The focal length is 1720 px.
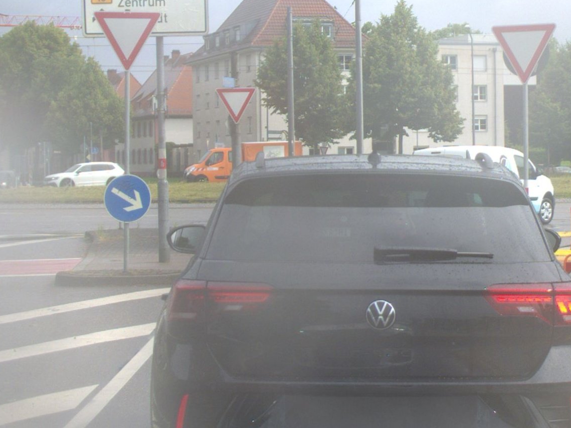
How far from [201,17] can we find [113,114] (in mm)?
4590

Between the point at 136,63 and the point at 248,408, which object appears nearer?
the point at 248,408

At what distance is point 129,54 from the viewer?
842 inches

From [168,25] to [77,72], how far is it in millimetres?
4447

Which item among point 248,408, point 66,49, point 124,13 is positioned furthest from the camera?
point 66,49

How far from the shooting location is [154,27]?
2132 cm

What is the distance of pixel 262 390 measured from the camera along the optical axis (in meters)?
6.27

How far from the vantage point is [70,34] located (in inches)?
995

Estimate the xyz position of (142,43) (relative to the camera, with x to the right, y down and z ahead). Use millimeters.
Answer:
(-1777, -2097, 21333)

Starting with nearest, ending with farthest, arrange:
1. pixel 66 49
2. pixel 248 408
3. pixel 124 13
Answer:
pixel 248 408, pixel 124 13, pixel 66 49

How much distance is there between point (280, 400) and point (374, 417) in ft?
1.17

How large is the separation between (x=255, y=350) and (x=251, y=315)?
0.42ft

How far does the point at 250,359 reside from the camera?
20.7 ft

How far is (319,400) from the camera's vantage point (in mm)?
6240

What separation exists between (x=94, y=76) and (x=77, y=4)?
4.30 m

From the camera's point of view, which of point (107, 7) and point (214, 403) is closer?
point (214, 403)

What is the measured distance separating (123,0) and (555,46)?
23.6 feet

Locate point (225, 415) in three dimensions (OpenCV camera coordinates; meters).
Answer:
(-0.22, 0.73, 6.32)

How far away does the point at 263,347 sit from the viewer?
6.28m

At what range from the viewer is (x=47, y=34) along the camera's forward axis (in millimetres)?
25318

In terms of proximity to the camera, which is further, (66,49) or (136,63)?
(66,49)

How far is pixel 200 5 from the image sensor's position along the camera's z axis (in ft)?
83.5

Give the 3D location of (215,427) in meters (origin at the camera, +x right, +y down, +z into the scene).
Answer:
(-0.26, 0.78, 6.32)
